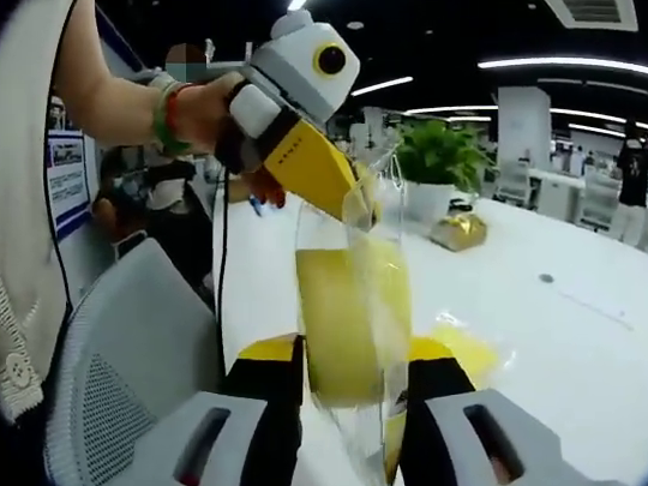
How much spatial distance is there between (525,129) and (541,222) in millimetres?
4613

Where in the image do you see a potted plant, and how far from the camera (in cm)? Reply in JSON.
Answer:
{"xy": [438, 157], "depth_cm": 65.4}

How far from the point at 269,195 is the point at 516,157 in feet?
17.713

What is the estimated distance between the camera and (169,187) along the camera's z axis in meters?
0.929

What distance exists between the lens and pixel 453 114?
423.7cm

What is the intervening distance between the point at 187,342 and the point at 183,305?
6.3 centimetres

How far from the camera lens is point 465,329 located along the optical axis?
1.052 ft

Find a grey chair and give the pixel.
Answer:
(129,361)

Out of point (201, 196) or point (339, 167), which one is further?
point (201, 196)

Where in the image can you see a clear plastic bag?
[351, 321]

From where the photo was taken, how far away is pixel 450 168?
64.8 cm

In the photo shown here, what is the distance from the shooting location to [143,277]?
0.267m

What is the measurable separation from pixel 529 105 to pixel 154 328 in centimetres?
587.0

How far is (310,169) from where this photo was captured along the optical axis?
0.097 metres

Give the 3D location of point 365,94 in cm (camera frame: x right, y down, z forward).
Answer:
(84.6, -321.2, 475.1)

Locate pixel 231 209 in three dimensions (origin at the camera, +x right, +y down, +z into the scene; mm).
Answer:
(-422, -146, 1086)

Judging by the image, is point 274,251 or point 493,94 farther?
point 493,94

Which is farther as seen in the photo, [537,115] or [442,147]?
[537,115]

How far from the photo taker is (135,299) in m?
0.233

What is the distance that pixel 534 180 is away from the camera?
2.240 m
